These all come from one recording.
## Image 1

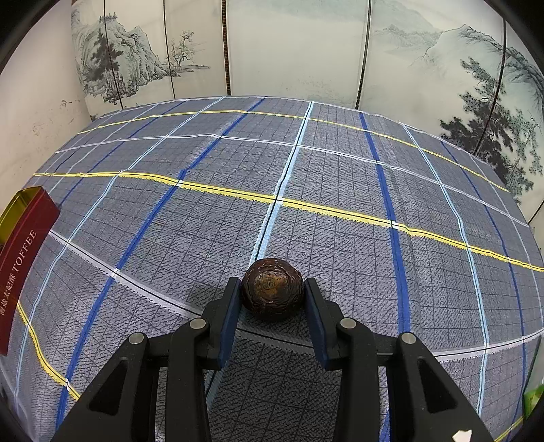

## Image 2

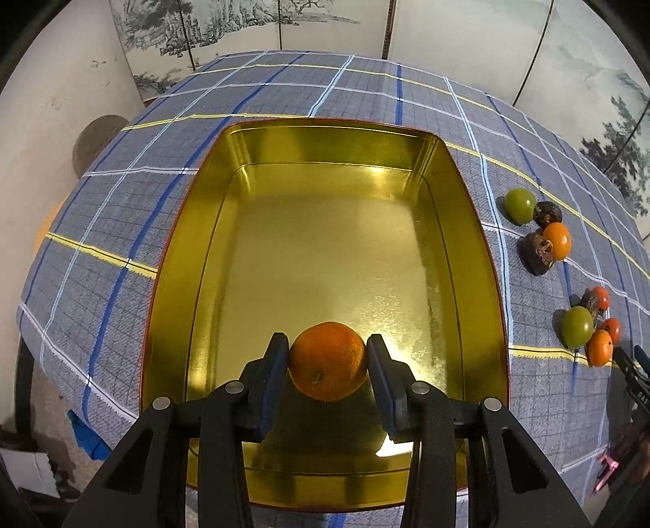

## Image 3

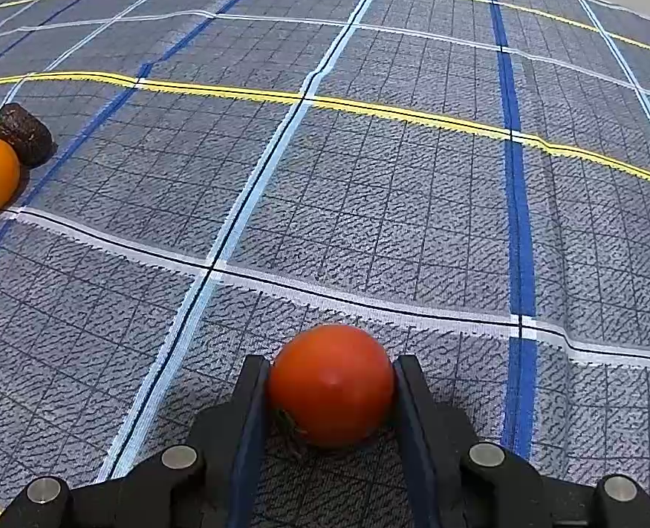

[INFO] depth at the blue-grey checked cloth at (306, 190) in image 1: 186 mm.
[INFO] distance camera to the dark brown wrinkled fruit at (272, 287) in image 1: 105 mm.
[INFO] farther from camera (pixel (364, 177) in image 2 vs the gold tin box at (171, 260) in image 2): Pixel (364, 177) in image 2.
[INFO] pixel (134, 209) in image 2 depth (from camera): 189 mm.
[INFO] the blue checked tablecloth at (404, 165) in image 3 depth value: 186 mm.
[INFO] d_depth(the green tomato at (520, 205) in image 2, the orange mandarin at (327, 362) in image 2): 69 mm.
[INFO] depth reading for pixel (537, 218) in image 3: 166 mm.
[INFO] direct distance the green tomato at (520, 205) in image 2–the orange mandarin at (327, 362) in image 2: 220 mm.
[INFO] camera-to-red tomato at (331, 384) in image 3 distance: 100 mm.
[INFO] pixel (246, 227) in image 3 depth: 165 mm.
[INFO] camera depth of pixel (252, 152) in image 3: 192 mm.
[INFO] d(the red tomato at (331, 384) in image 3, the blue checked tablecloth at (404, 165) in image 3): 114 mm.
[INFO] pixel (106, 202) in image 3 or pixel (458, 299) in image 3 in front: Pixel (458, 299) in image 3.
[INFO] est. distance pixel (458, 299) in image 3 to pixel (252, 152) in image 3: 108 mm.
